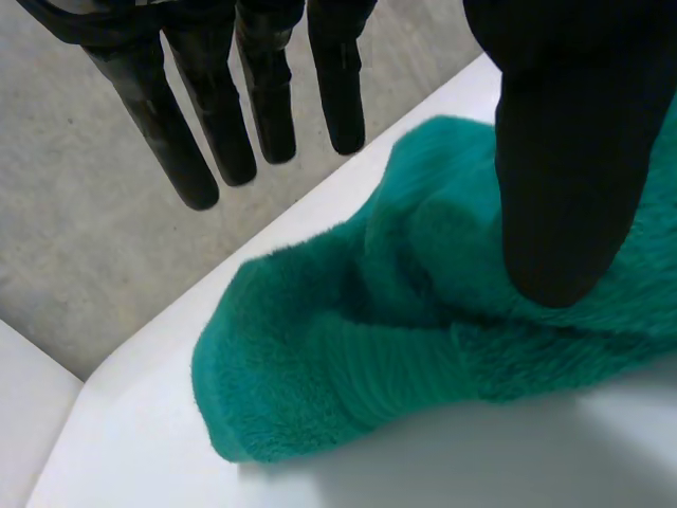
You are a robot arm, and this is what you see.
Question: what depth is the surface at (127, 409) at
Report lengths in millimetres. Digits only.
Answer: 338

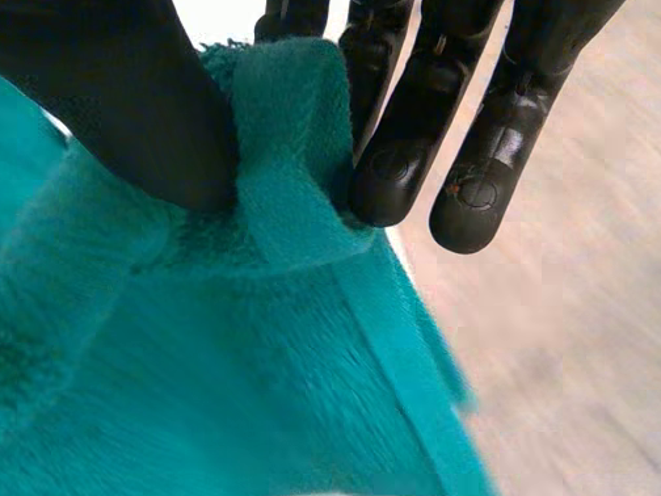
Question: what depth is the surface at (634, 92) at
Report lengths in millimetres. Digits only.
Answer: 606

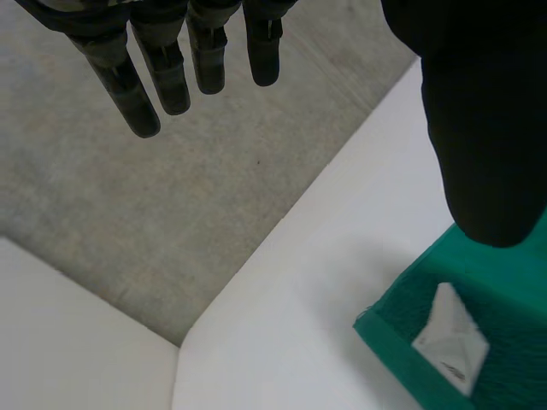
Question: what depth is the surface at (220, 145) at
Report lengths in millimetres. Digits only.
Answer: 581

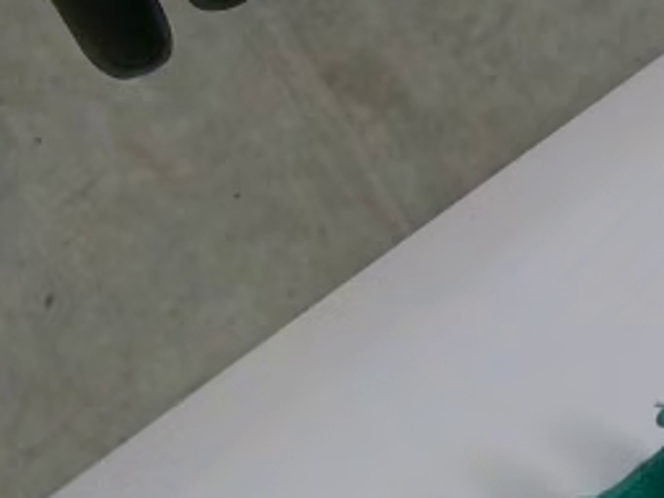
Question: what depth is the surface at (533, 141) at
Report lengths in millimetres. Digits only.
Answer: 712

